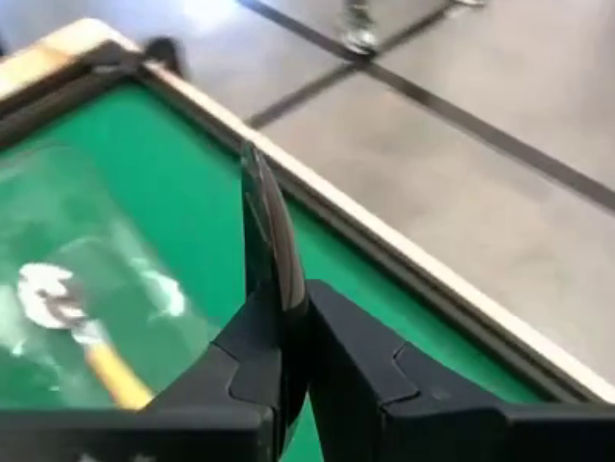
The distance from the camera to the spot at pixel (104, 227) is 0.46 metres.
The distance from the camera to the spot at pixel (58, 239) is 0.45 metres.
The distance from the camera to the spot at pixel (106, 298) is 0.41 metres.
The distance from the camera to the spot at pixel (425, 248) is 1.46 metres.
The distance from the camera to the spot at pixel (564, 47) is 2.03 metres.
